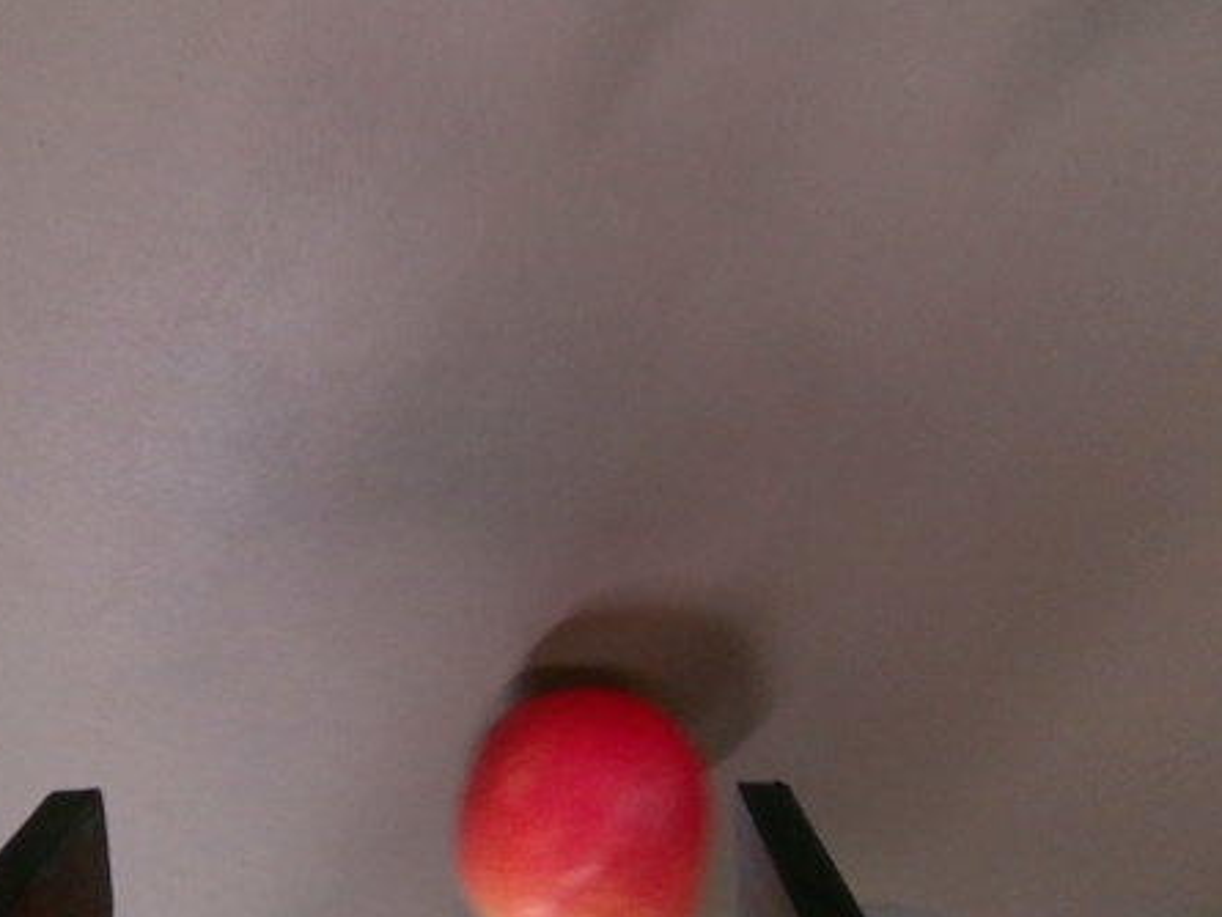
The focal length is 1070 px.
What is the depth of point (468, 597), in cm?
32.7
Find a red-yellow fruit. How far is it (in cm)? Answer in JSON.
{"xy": [586, 803], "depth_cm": 28.8}
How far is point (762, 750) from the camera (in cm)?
34.5
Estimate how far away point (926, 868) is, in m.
0.36
